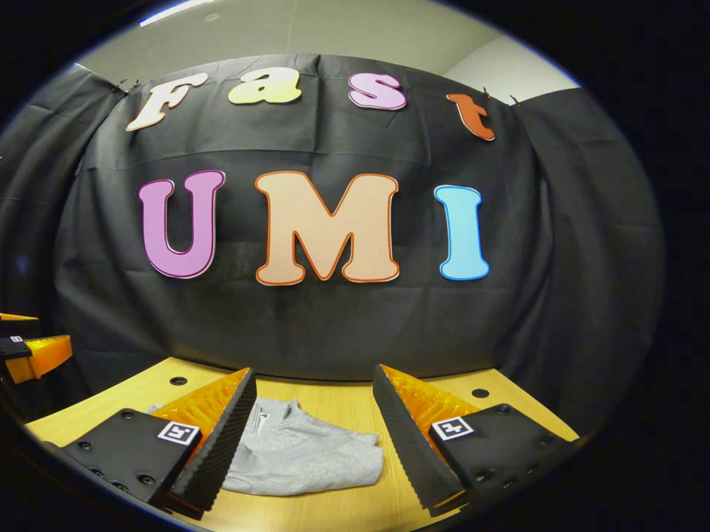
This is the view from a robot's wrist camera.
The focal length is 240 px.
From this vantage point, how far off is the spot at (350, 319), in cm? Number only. 60.1
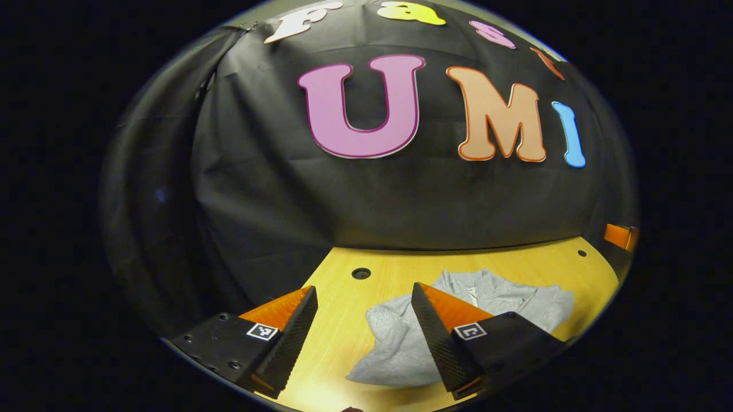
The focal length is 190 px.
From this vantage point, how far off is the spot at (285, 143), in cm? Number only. 43.6
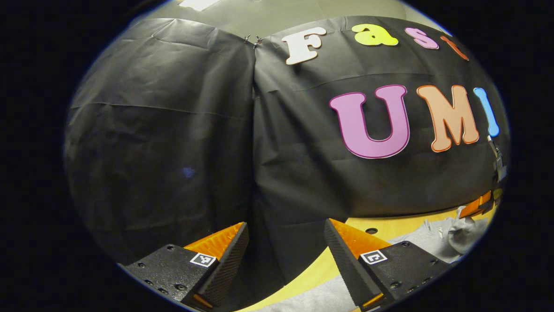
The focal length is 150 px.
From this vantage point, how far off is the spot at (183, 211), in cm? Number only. 35.9
